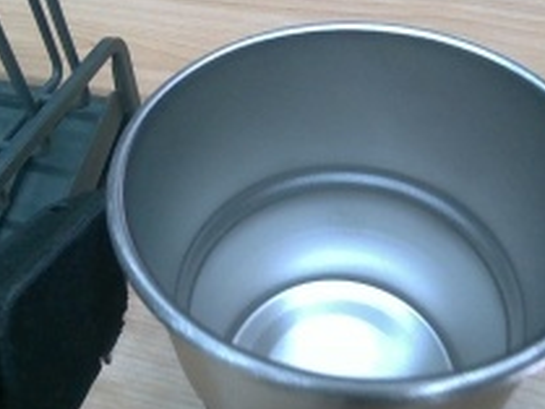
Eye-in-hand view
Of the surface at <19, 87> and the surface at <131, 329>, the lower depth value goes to the surface at <19, 87>.
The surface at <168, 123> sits 9.4cm from the camera.
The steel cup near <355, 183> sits 12.1cm from the camera.
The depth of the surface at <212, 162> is 10.5cm.
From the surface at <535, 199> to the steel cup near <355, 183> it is 3.8cm.
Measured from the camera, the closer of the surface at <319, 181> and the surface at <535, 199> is the surface at <535, 199>.
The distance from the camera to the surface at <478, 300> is 11.3cm.
